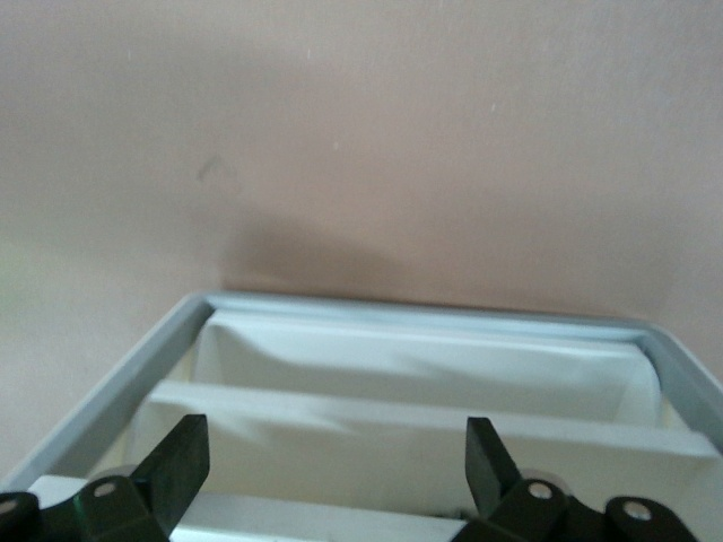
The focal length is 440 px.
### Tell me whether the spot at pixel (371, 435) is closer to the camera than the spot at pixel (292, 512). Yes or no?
no

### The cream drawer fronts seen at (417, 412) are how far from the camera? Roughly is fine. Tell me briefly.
19 centimeters from the camera.

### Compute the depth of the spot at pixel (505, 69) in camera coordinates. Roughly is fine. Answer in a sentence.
The spot at pixel (505, 69) sits about 20 centimeters away.

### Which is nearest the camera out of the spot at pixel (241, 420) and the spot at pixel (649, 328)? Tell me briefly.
Looks like the spot at pixel (241, 420).

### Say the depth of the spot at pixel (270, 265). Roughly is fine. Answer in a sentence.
That's 27 centimeters.

